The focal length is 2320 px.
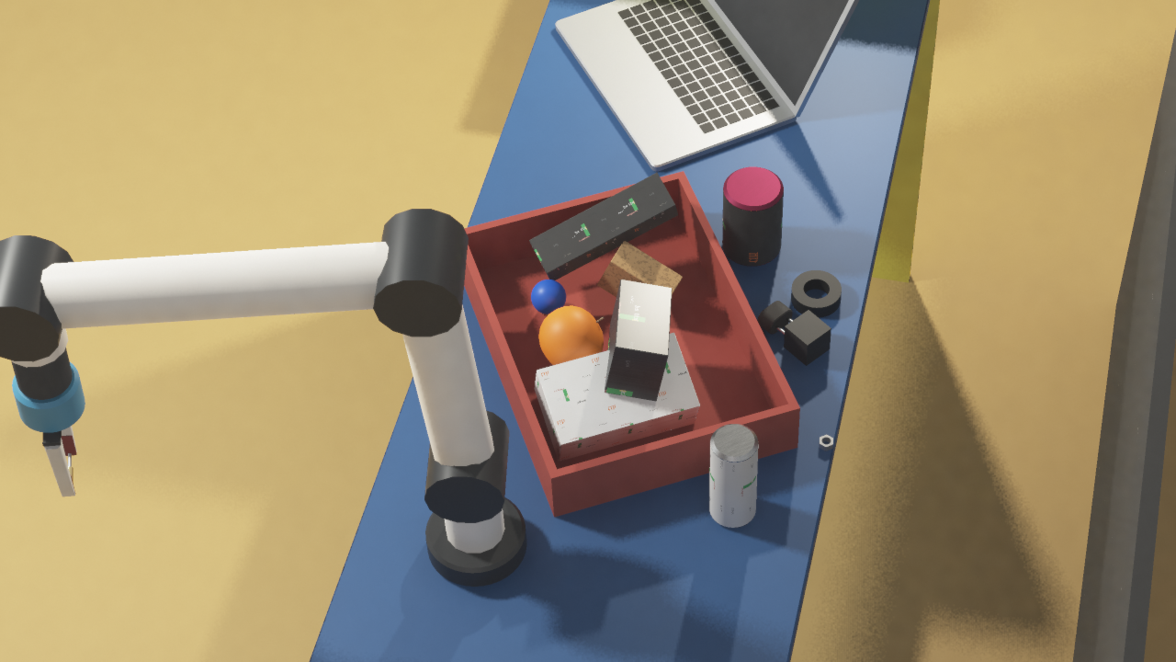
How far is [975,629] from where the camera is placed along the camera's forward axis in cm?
334.1

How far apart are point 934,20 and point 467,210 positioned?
93.7 cm

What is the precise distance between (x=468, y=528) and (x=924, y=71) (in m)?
1.21

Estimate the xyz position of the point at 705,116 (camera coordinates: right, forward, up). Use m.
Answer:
(0.154, 3.061, 0.283)

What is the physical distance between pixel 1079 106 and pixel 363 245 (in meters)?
2.06

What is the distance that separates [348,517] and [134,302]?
49.74 inches

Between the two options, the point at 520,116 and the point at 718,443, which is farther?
the point at 520,116

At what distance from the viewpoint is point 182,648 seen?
11.042 feet

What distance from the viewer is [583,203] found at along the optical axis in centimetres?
288.3

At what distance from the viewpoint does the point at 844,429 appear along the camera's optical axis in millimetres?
3579

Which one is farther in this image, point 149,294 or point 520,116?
point 520,116

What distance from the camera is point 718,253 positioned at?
282.2 centimetres

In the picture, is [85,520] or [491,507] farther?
[85,520]

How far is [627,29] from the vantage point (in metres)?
3.17

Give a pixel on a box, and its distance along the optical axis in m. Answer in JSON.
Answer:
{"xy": [638, 340], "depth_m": 2.651}

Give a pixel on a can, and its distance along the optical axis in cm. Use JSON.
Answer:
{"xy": [752, 216], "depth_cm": 283.1}

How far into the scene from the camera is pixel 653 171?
3.02 metres

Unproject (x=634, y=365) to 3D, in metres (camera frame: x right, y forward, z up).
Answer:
(0.053, 2.654, -0.039)

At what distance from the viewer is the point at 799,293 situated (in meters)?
2.85
